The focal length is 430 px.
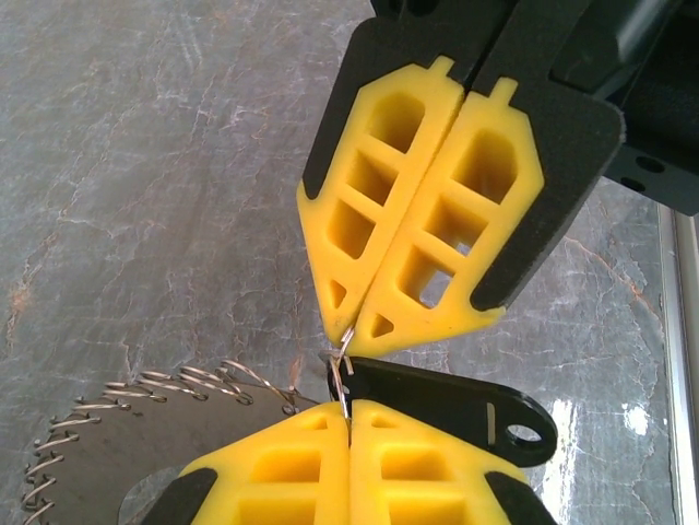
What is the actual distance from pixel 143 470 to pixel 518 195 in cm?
11.5

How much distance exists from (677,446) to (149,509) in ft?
0.834

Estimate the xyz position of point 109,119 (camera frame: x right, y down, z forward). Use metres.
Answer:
(-0.193, -0.118, 0.351)

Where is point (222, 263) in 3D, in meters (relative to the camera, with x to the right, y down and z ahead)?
(-0.077, 0.000, 0.270)

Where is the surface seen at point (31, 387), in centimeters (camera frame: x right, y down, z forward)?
(-16.1, 6.4, 21.9)

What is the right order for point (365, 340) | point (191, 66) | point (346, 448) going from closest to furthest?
point (346, 448) < point (365, 340) < point (191, 66)

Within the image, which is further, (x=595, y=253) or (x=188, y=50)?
(x=188, y=50)

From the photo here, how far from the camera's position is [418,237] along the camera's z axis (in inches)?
3.33

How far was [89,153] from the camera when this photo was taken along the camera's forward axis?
0.325 meters

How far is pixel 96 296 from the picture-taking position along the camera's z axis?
252mm

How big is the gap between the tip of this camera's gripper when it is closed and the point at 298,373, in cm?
14.0

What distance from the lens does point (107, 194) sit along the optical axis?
0.301m

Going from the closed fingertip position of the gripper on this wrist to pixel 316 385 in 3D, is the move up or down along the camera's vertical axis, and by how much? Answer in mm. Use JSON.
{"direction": "down", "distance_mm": 29}

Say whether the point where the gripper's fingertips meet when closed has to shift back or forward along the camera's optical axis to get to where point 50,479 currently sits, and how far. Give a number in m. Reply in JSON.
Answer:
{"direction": "forward", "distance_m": 0.022}

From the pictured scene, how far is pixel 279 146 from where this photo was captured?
0.337m

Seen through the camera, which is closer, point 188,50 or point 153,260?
point 153,260

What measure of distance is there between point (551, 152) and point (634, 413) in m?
0.214

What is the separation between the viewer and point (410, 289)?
93 mm

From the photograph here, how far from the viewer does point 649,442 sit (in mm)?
213

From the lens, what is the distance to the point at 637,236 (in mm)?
294

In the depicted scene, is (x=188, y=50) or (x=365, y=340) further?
(x=188, y=50)

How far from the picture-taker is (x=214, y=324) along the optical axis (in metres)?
0.244

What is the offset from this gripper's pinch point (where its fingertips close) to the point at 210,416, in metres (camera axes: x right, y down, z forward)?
(-0.034, 0.003, 0.012)

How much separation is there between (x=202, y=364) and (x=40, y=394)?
81 millimetres

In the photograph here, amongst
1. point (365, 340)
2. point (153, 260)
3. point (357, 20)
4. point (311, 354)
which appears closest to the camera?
point (365, 340)

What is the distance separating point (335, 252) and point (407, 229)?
1.8 centimetres

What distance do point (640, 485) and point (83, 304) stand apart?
0.307 metres
